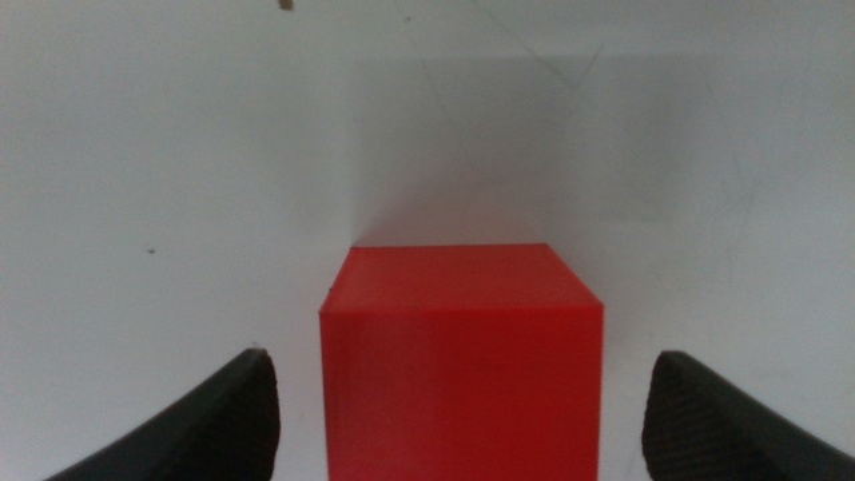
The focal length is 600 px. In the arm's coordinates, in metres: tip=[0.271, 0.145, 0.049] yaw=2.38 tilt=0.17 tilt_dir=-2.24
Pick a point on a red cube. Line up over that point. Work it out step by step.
Red cube: at (461, 354)
Where the gripper would land: (461, 400)
Offset right in the image: about 0.000 m
Offset up in the image: about 0.012 m
Image right, in the arm's axes = (cos(yaw), sin(yaw)) = (cos(2.38), sin(2.38)) = (-0.724, 0.690)
Image up, in the arm's axes = (-sin(yaw), cos(yaw)) = (-0.690, -0.724)
Move = offset right * image right + offset up * image up = 0.000 * (-0.724, 0.690) + 0.012 * (-0.690, -0.724) = (-0.008, -0.009) m
Target = tip + move = (0.271, 0.145) + (-0.008, -0.009) = (0.263, 0.136) m
Length of the move = sqrt((-0.008)^2 + (-0.009)^2) = 0.012 m
Lined up before the move (within 0.02 m)? 0.012 < 0.02, so yes
